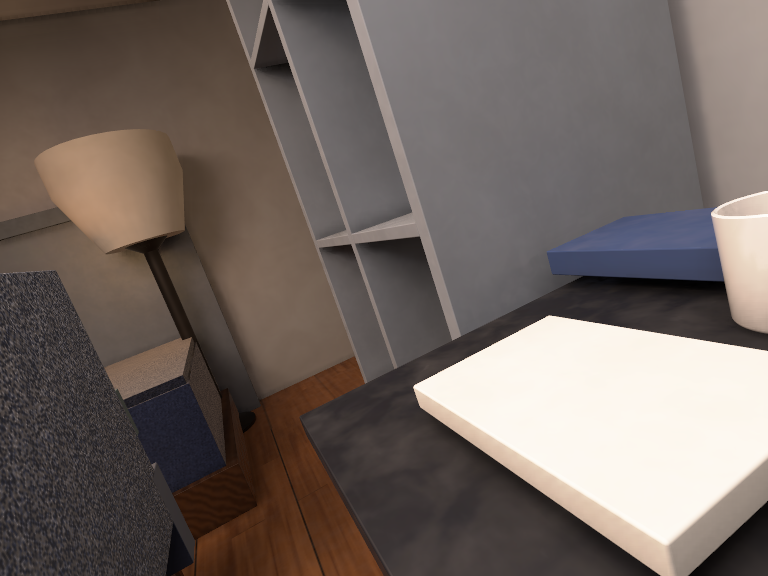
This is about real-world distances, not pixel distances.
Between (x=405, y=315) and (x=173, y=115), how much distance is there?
2.60m

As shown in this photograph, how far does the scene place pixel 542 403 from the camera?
0.905 feet

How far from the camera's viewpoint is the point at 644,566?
0.19m

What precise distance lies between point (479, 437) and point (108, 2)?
338.0 centimetres

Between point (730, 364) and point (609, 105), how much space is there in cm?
57.5

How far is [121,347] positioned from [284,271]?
1.12m

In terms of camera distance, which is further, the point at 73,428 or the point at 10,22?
the point at 10,22

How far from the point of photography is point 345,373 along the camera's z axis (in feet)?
9.96

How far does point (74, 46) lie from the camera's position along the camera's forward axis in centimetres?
253.3

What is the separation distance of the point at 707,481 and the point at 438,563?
0.440 ft

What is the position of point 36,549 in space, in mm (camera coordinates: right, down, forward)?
(-269, 202, 326)

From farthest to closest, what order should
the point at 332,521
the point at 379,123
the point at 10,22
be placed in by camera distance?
1. the point at 10,22
2. the point at 332,521
3. the point at 379,123

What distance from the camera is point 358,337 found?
1.23 m

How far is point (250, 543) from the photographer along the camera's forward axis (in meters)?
1.62

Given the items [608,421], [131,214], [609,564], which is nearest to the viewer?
[609,564]

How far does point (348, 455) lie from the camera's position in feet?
1.16

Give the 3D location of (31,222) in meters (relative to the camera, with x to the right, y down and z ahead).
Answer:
(-1.985, -0.369, 2.378)

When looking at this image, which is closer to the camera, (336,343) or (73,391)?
(73,391)

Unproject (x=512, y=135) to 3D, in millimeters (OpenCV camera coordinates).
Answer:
(188, -223, 617)

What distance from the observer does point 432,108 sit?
1.855 ft

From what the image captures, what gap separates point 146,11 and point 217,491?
2.86m

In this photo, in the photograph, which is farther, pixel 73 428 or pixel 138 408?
pixel 138 408

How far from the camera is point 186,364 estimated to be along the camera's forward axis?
1.94 m
